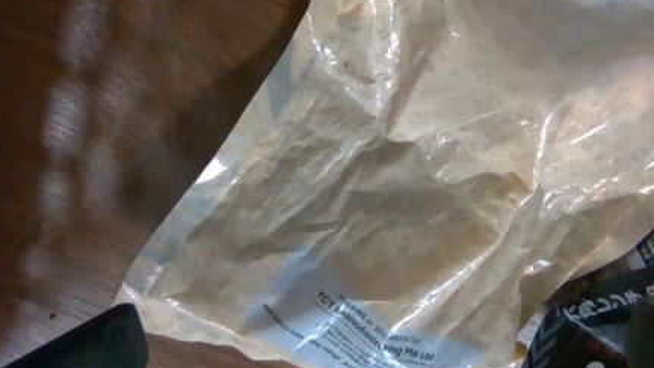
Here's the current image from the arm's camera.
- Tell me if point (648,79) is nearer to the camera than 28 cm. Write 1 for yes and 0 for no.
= 1
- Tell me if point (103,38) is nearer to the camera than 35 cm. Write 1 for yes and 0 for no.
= 1
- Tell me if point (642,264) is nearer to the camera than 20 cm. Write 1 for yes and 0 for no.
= 1
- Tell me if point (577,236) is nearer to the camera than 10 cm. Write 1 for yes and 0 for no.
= 0
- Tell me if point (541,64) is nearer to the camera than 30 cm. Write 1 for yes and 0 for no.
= 1
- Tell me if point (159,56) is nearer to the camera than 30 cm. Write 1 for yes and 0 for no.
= 1
